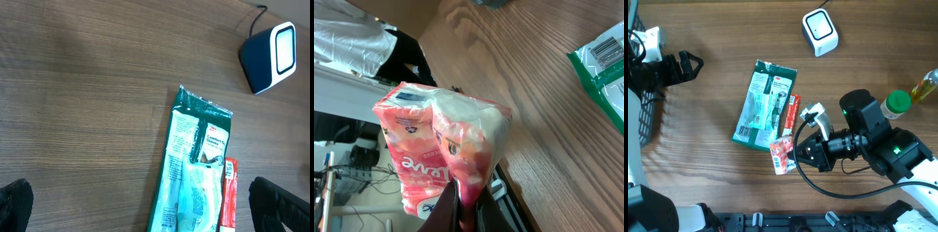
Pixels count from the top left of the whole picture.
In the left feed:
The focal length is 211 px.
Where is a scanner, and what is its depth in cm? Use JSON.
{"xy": [270, 57], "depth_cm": 39.4}
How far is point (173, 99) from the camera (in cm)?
37.2
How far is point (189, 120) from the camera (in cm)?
36.2
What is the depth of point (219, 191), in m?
0.336
